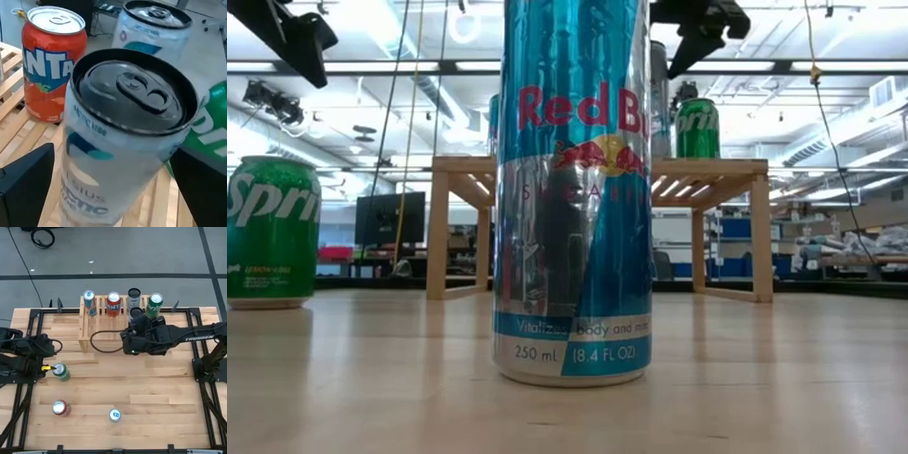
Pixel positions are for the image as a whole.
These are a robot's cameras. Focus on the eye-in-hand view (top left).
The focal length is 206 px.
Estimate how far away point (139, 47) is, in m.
0.15
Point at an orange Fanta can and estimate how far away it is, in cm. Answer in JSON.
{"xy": [52, 63], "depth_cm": 19.4}
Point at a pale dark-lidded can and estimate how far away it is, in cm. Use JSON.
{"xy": [151, 25], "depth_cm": 14.1}
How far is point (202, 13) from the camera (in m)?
3.21
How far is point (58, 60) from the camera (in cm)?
19.2
